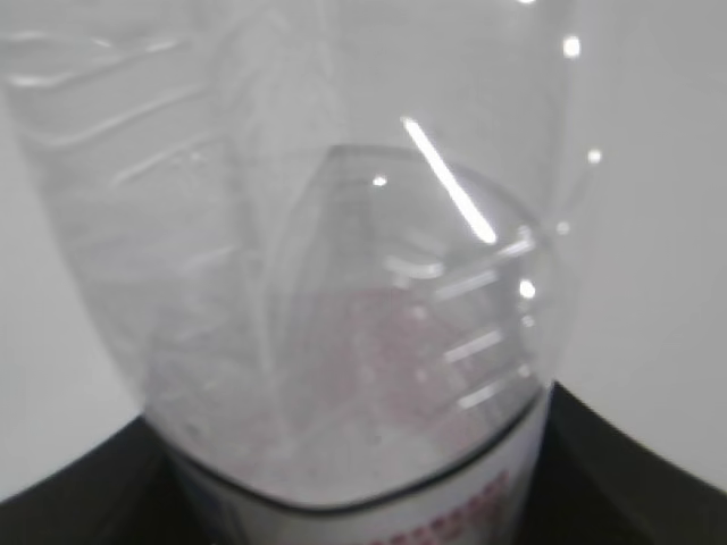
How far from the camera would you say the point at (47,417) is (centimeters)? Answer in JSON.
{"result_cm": 35.6}
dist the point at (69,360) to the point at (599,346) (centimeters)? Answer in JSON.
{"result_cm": 34.2}
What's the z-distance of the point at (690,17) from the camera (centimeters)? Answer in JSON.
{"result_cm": 37.3}
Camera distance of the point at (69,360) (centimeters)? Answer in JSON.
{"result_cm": 38.6}
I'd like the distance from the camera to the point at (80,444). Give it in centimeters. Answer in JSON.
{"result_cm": 39.1}
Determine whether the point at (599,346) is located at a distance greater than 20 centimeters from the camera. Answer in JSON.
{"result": true}
